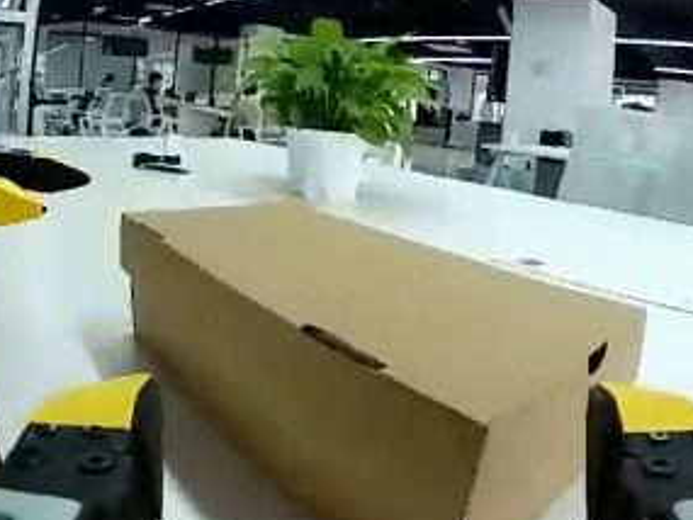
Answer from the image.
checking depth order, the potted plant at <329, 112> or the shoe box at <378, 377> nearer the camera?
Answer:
The shoe box is closer.
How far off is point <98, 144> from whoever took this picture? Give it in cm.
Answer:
Its depth is about 140.4 cm.
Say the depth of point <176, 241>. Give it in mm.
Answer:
Maybe 292 mm.
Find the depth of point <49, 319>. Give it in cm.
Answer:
That's 36.1 cm.
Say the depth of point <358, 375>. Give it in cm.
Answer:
Maybe 17.4 cm.
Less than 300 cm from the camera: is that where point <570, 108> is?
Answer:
No
